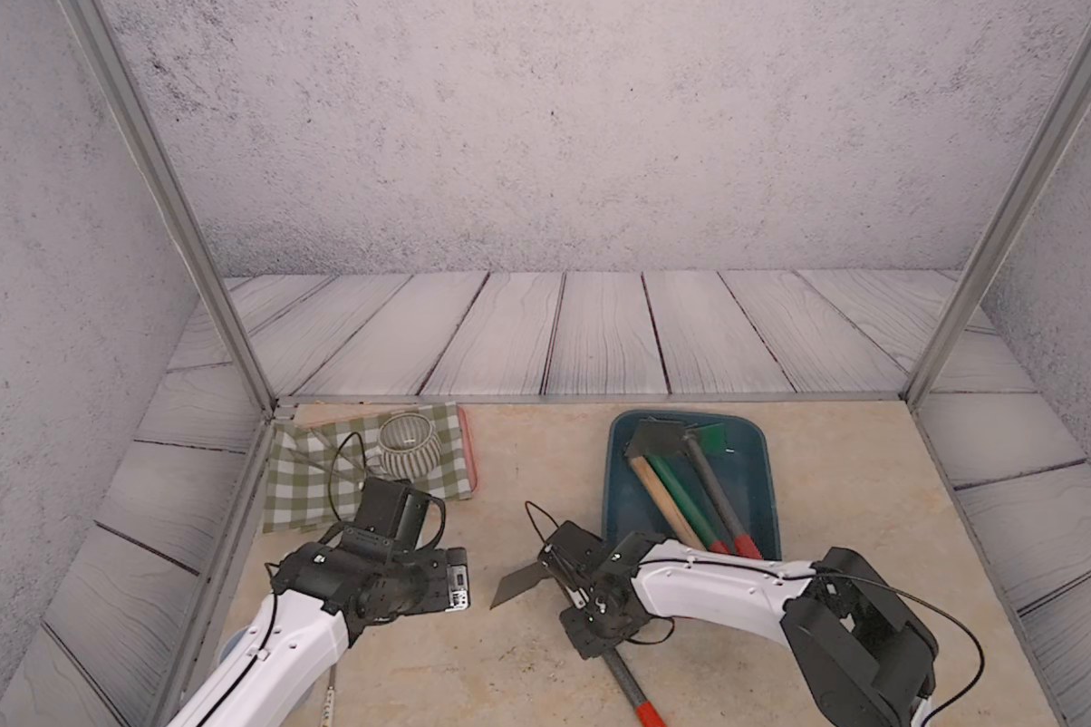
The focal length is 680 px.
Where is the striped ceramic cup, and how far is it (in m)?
(410, 448), 1.062 m
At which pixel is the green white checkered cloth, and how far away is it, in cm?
(317, 465), 112.6 cm
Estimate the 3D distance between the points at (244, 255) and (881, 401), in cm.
111.5
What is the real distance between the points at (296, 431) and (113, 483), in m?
0.343
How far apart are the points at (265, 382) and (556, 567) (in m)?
0.741
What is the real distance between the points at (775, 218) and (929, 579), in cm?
58.0
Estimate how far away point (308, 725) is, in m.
0.865
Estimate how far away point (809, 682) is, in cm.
52.8
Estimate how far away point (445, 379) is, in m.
1.244
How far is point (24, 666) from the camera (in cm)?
70.4
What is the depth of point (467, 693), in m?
0.894
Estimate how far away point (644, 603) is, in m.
0.676
